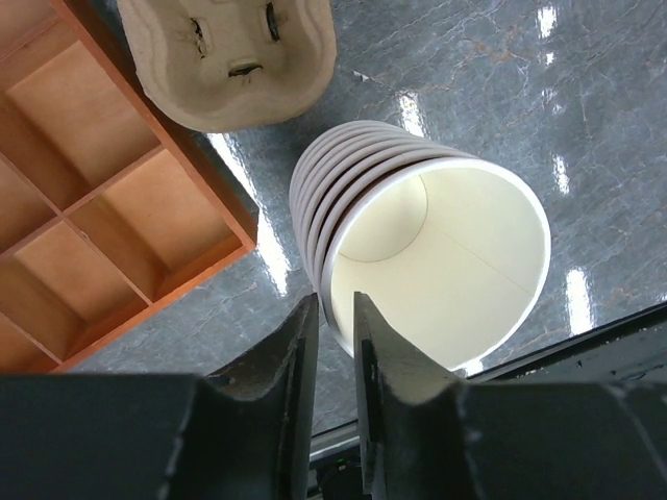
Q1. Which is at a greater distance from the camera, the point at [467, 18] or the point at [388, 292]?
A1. The point at [467, 18], by depth.

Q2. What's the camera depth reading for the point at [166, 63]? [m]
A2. Looks like 0.212 metres.

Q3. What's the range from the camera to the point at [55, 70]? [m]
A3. Somewhere near 0.268 metres.

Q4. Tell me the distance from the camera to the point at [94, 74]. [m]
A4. Close to 0.272 metres.

